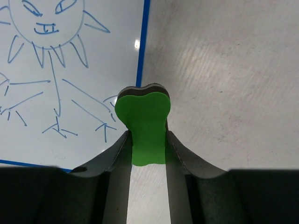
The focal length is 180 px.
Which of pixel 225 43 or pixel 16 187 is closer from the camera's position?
pixel 16 187

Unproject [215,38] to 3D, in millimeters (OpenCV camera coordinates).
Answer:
(67, -78, 185)

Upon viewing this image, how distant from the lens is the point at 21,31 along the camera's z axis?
0.629 ft

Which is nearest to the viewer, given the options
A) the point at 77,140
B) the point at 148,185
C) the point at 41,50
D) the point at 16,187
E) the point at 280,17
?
the point at 16,187

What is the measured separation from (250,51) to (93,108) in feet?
0.613

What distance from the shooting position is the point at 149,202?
0.922 ft

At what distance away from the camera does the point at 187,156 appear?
92mm

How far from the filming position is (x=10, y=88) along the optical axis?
21.8 cm

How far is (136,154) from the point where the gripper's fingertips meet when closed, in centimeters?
1.9

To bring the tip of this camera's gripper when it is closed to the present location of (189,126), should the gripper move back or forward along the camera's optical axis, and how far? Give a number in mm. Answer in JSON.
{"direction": "forward", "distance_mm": 77}

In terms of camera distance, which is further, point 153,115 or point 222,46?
point 222,46

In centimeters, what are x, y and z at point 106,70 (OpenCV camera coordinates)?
(-4.9, -4.9, 20.4)

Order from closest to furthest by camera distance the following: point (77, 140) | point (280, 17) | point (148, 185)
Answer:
point (280, 17), point (77, 140), point (148, 185)

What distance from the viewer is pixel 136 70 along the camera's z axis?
20.2 cm

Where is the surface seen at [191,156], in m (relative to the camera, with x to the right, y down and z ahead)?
(0.021, 0.022, 0.092)

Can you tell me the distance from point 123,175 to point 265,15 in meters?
0.196

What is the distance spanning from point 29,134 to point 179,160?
235 millimetres

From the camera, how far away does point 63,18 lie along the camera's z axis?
185 mm

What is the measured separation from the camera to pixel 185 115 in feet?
0.725

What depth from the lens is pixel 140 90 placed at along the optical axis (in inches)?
5.12

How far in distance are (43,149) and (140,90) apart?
0.196 m

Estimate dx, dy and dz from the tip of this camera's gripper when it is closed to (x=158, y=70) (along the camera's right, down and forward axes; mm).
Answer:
(11, -65, 52)

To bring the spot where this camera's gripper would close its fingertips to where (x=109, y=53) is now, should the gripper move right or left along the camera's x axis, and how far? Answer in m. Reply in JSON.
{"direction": "left", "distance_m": 0.042}

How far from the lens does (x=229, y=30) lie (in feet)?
0.596

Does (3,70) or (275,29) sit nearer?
(275,29)

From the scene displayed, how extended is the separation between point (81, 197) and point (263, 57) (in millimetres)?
214

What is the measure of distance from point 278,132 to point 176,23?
18.0 cm
